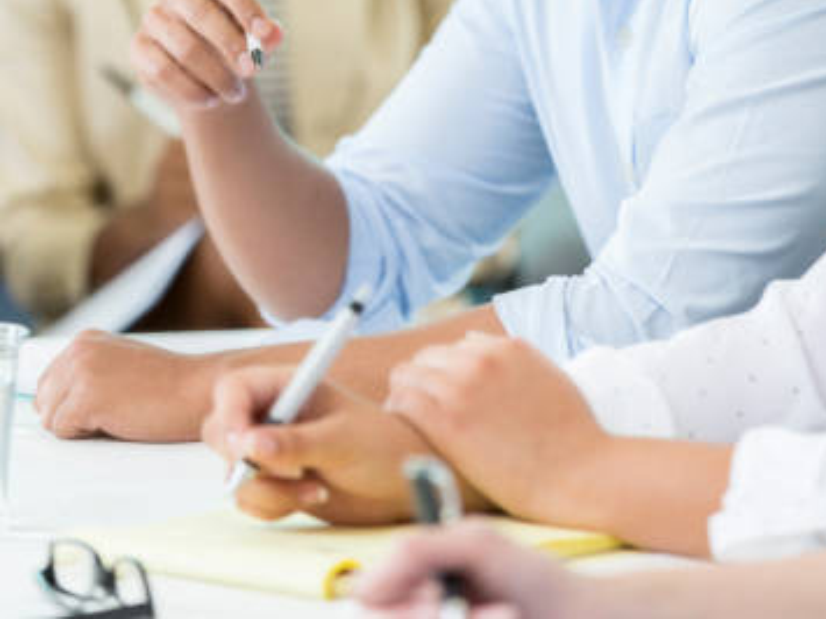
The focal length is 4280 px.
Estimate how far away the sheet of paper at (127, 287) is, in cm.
281.3
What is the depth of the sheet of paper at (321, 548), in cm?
203.6
